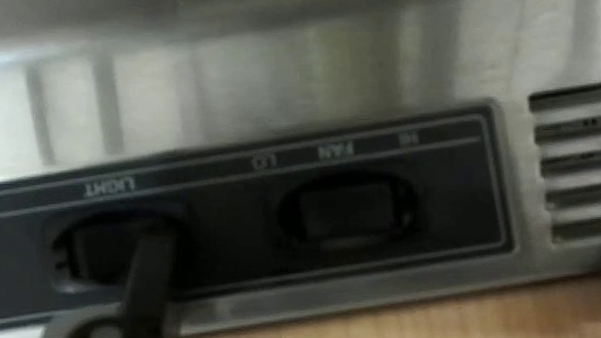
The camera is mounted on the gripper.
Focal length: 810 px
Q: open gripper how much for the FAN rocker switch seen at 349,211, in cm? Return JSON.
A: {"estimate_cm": 1.5}
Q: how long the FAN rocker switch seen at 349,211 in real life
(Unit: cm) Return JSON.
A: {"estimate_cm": 2.7}
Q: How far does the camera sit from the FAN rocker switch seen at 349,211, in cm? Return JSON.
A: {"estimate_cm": 15.8}
